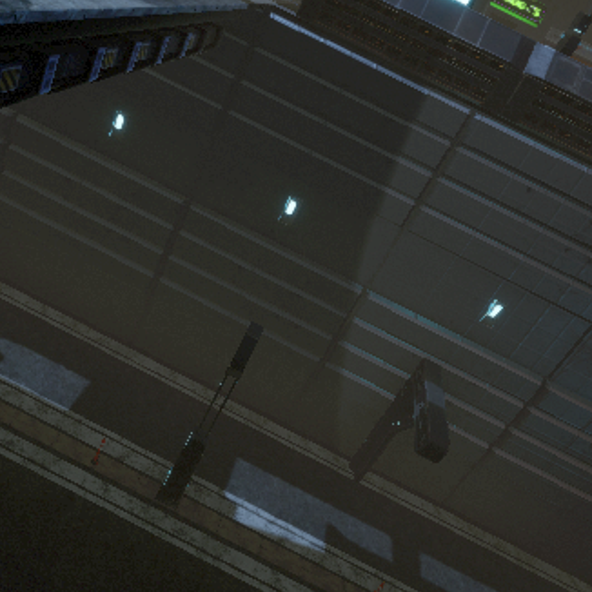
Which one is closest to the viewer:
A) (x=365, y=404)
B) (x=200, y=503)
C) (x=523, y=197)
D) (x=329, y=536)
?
(x=523, y=197)

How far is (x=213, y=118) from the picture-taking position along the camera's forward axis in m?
15.8

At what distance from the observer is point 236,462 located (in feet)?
60.5

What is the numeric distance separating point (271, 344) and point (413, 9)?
10.7 m

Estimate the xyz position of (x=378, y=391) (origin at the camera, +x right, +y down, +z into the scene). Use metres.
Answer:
(2.59, 2.90, 19.21)

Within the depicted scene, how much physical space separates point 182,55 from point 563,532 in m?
19.3

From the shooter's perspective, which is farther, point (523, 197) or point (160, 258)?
point (160, 258)

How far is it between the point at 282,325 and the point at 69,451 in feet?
23.1

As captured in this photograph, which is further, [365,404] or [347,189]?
[365,404]

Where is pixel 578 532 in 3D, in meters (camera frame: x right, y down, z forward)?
(9.20, 7.58, 20.69)

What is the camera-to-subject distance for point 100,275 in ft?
62.8

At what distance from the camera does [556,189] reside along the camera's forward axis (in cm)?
1534

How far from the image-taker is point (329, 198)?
16.6 metres

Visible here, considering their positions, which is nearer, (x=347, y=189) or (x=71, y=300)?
(x=347, y=189)

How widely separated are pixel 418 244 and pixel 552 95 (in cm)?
522

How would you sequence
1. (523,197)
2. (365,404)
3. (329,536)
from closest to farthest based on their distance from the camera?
(523,197)
(329,536)
(365,404)

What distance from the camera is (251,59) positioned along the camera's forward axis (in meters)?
14.9

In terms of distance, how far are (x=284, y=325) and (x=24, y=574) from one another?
928 cm

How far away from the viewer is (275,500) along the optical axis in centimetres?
1801

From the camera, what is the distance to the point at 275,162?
635 inches

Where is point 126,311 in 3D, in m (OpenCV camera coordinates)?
(-5.79, 0.42, 19.63)

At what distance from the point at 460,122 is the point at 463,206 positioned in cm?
230

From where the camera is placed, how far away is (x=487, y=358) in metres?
18.0
